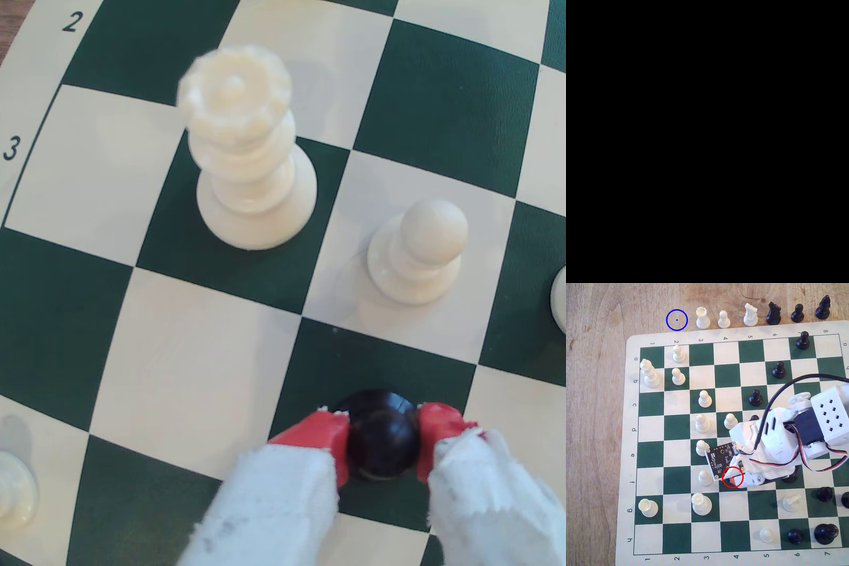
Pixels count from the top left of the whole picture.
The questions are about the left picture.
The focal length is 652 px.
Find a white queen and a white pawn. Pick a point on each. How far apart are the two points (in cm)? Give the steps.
White queen: pixel (248, 158), depth ≈ 9.5 cm
White pawn: pixel (419, 250), depth ≈ 10.7 cm
Offset across the image ≈ 3.0 cm
Depth offset = 10.7 - 9.5 = 1.2 cm
Straight-line distance = √(offset across the image² + depth offset²) = √(3.0² + 1.2²) = 3.2 cm
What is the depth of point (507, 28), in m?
0.144
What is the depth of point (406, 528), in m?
0.126
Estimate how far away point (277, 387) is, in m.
0.129
